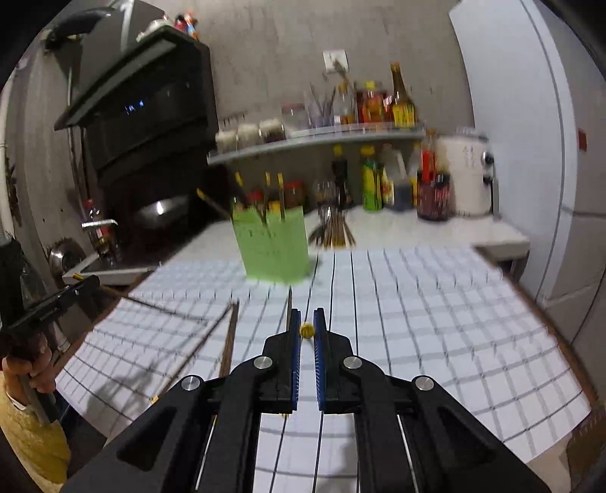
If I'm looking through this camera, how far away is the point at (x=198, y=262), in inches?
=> 24.8
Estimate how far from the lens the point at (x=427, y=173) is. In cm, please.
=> 60.2
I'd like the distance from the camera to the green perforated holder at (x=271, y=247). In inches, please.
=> 17.2
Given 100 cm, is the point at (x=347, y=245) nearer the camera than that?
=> Yes
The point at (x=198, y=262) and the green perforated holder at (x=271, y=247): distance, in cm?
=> 31.6
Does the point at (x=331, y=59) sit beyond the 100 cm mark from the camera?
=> No
